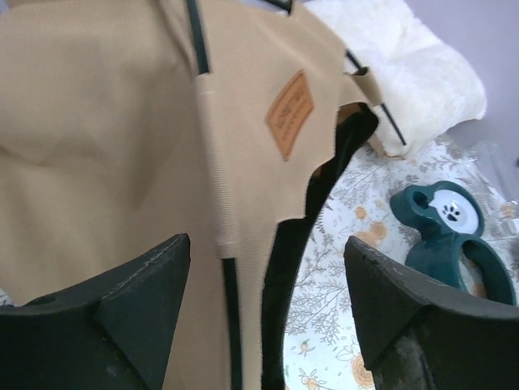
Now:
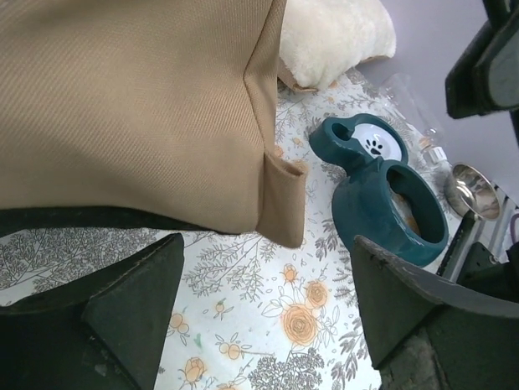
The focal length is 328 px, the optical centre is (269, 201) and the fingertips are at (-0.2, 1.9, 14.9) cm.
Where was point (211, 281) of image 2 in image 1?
[299, 323]
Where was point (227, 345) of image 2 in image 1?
[307, 378]
